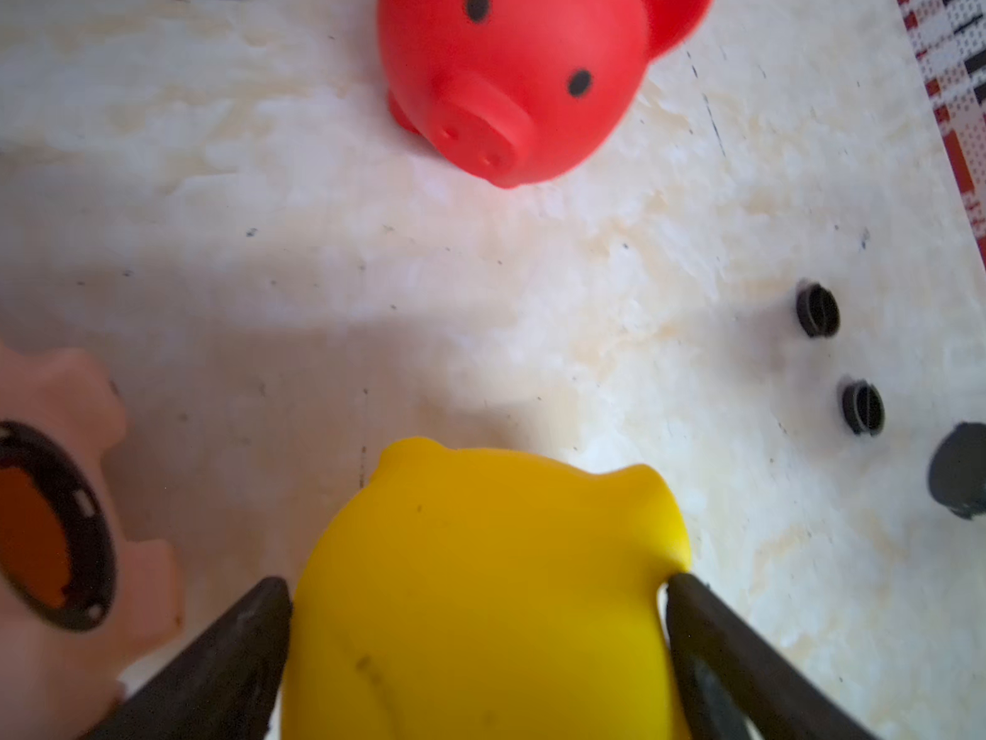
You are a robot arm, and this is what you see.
What is the fingertip distance to the red piggy bank at (515, 67) in cm?
13.7 centimetres
